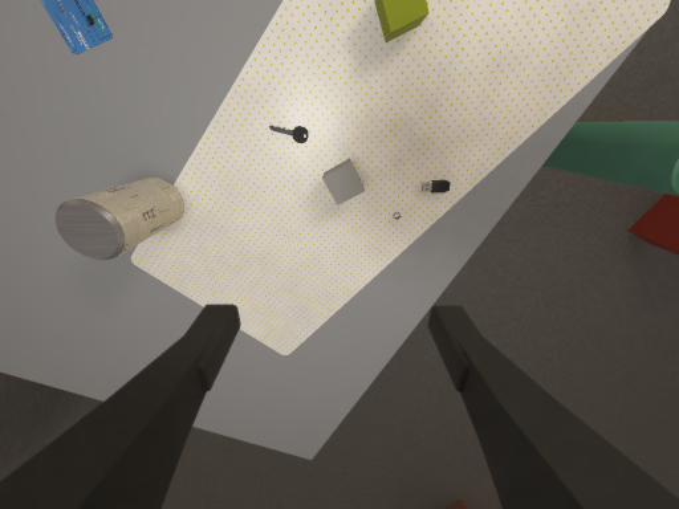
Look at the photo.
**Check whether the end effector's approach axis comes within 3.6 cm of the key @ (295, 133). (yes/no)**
No

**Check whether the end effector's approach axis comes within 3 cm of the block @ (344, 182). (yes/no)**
Yes

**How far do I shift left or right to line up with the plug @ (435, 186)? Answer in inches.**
Right by 5.1 in

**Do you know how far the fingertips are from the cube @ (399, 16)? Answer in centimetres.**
30.3 cm

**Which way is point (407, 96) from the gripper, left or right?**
Right

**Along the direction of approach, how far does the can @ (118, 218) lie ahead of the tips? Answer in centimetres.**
18.7 cm

